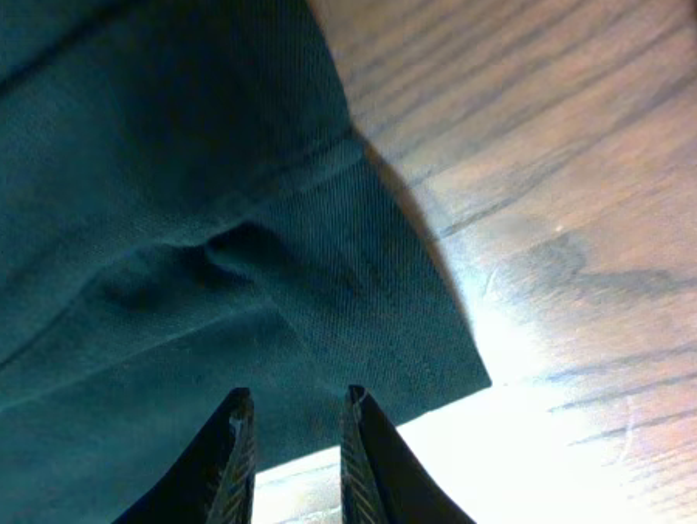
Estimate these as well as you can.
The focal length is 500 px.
**how about the dark cloth at column 112, row 242, up or down from the gripper axis in the gripper cam?**
up

**Is the dark cloth at column 112, row 242 sitting left or right of the fingertips?**
left

**how far till the fingertips are even with the dark cloth at column 112, row 242
[centimeters] Round it.**
~5 cm

